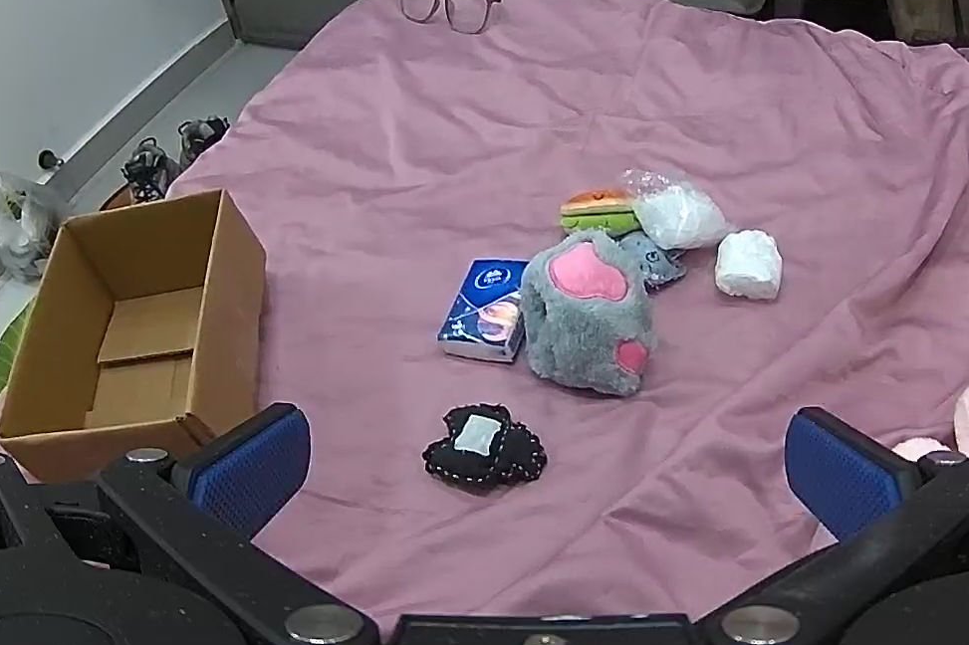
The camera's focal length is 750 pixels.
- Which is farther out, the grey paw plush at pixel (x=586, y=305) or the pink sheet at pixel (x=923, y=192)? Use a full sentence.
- Measured from the camera, the farther of the grey paw plush at pixel (x=586, y=305) and the pink sheet is the pink sheet.
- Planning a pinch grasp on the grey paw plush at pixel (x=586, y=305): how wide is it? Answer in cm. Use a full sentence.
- A grasp on the grey paw plush at pixel (x=586, y=305) requires a jaw opening of about 7.9cm.
